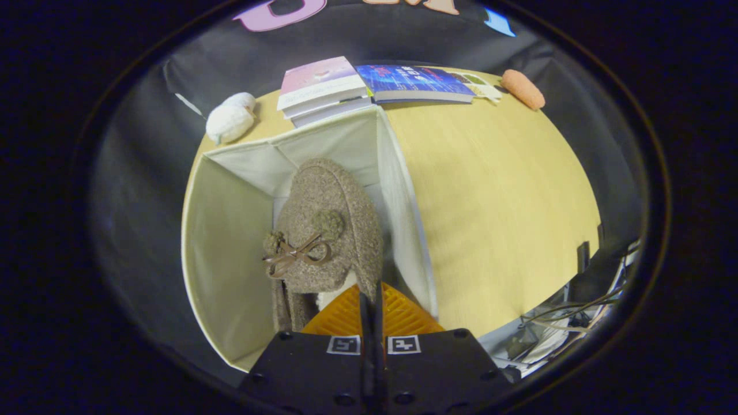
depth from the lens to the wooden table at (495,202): 28.4cm
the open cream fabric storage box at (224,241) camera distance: 16.2cm
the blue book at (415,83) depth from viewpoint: 29.6cm
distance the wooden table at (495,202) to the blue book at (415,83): 31.5cm
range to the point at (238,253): 17.9cm
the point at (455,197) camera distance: 28.9cm
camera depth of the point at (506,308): 23.0cm
